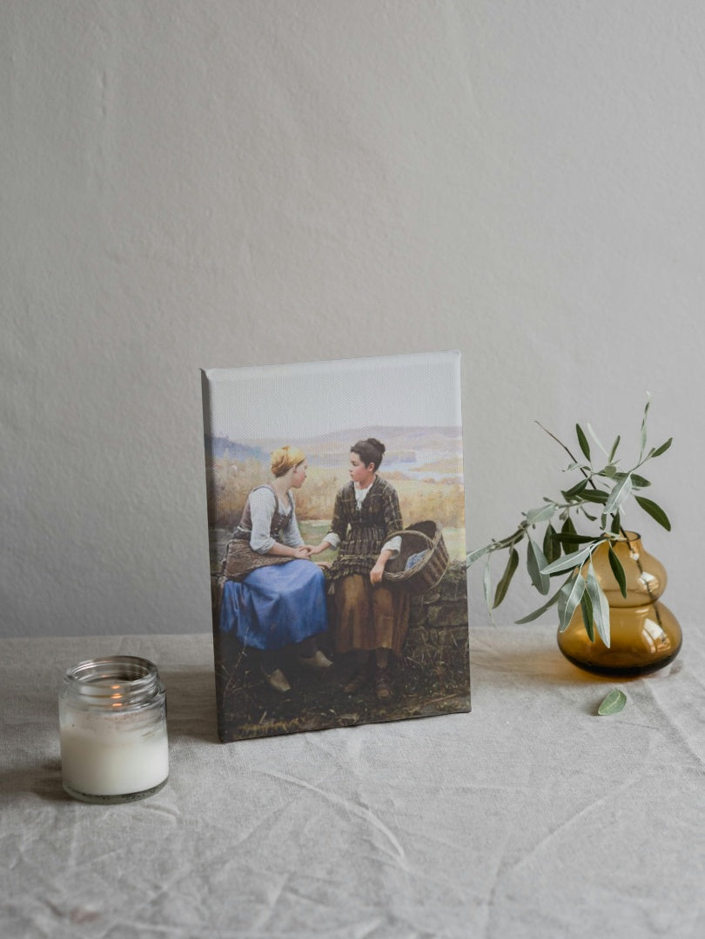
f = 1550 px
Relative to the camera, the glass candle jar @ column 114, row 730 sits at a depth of 38 inches.
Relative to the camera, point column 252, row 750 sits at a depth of 41 inches.
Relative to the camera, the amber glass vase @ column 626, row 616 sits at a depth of 45 inches.
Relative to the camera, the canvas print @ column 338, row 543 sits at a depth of 42 inches.
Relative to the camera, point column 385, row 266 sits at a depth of 51 inches.
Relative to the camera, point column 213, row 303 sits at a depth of 50 inches.
